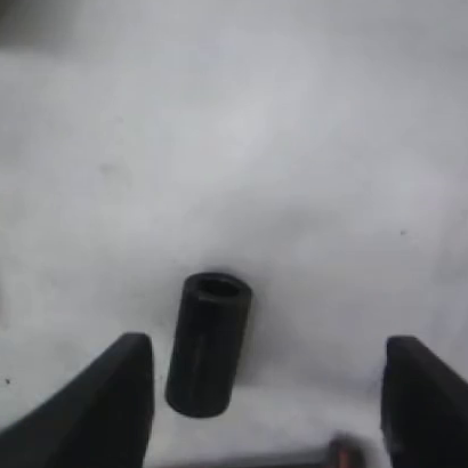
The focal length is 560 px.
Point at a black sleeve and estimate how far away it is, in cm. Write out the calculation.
Pixel: (207, 343)
Opposite edges: (196, 418), (220, 273)
Span in the image = √((220 - 196)² + (418 - 273)²) = 147 px
True span ≈ 3.9 cm
Depth = focal length · true span / span in the image = 560 · 3.9 / 147 = 14.9 cm
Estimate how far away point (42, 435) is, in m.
0.077
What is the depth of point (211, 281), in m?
0.148
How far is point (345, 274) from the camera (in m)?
0.152
